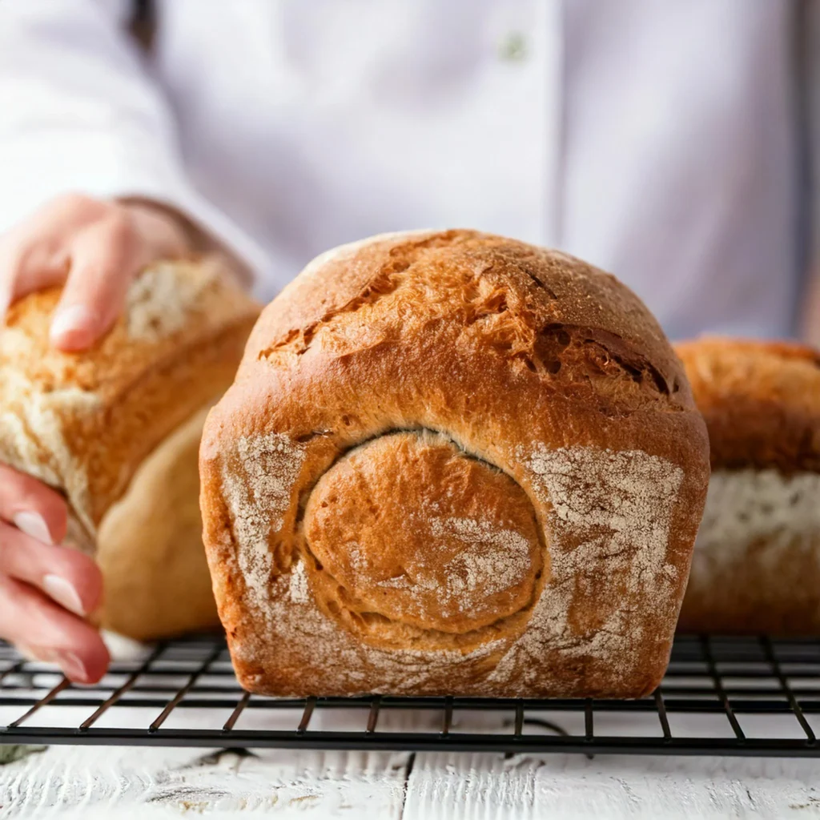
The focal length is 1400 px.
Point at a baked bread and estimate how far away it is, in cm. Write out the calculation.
Position in the image: (454, 476)
Opposite edges: (204, 505), (705, 448)
Size in the image = √((705 - 204)² + (505 - 448)²) = 504 px
Actual size ≈ 11.5 cm
Distance = focal length × actual size / size in the image = 1400 × 11.5 / 504 = 31.9 cm
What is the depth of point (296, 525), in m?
0.324
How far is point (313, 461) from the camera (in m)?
0.320
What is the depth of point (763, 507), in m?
0.386
